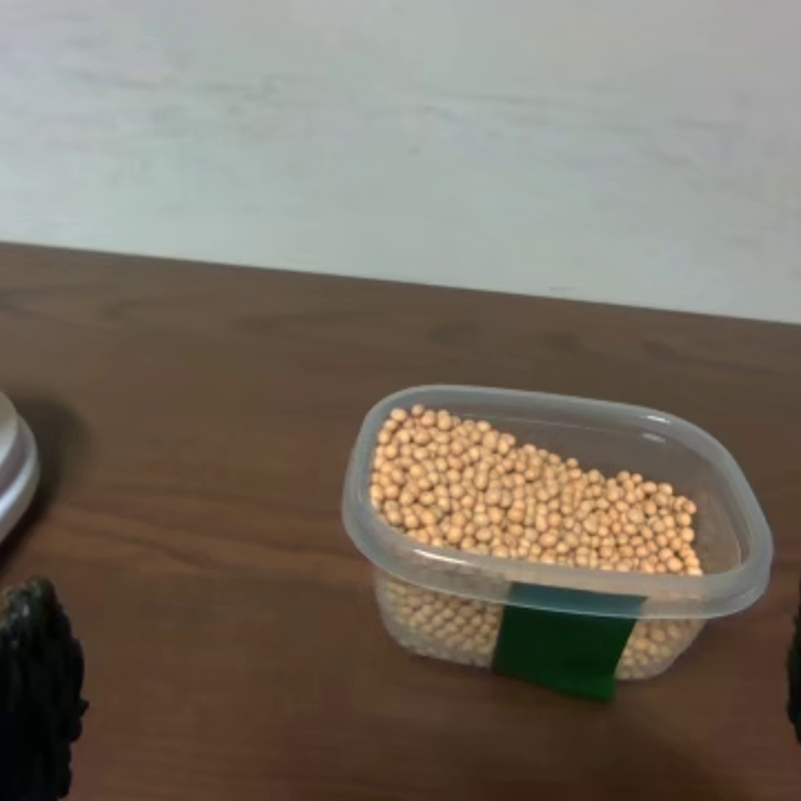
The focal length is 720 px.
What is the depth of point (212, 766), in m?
0.25
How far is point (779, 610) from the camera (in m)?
0.33
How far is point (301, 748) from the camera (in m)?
0.26
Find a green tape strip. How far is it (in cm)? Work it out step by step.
Pixel: (561, 646)
Opposite edges: (504, 620), (620, 649)
Apparent size = sqrt((620 - 504)**2 + (649 - 620)**2) = 120 px
True size ~ 4.5 cm
Distance = focal length * true size / apparent size = 720 * 4.5 / 120 = 27.0 cm
